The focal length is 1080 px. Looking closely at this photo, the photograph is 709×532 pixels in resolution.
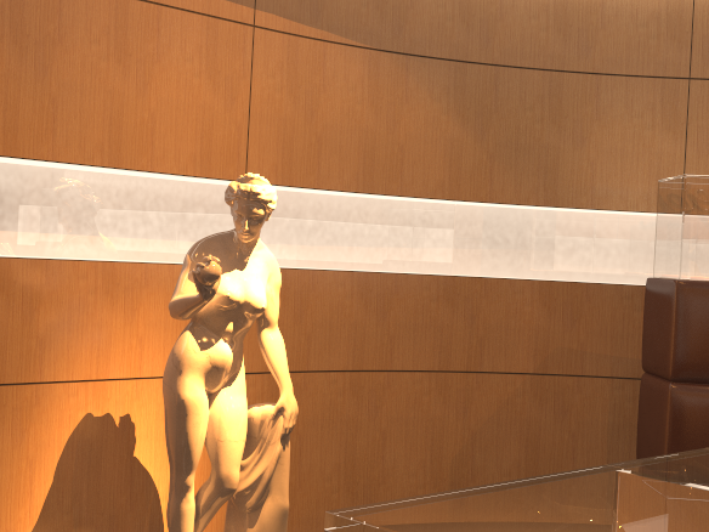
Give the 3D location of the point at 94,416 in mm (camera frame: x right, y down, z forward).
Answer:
(-1120, 647, 4562)

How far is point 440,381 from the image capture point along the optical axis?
230 inches

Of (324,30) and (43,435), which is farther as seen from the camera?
(324,30)

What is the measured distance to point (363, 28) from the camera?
18.2ft

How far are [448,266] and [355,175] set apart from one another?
2.45 feet

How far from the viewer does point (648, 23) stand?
6089mm

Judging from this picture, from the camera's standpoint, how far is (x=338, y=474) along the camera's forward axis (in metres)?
5.57

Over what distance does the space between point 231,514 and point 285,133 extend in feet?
6.16

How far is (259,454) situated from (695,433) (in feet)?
7.11

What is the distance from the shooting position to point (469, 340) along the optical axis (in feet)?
19.4

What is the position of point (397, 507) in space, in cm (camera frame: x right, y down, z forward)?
(5, 30, 137)

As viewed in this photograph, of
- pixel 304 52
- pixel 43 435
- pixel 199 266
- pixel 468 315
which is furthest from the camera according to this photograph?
pixel 468 315

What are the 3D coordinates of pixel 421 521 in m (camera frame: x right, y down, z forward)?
(0.08, 0.30, 1.30)

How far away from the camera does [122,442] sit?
4675mm

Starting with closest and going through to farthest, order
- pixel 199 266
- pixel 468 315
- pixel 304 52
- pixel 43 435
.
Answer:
pixel 199 266
pixel 43 435
pixel 304 52
pixel 468 315

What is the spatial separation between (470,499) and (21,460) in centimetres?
329

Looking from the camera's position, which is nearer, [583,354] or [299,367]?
[299,367]

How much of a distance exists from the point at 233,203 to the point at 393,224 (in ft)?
5.30

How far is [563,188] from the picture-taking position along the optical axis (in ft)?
19.8

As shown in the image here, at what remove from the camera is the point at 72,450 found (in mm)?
4493

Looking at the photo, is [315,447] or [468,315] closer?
[315,447]

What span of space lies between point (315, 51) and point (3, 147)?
1.79 metres

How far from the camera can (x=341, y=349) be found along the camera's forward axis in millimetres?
5545
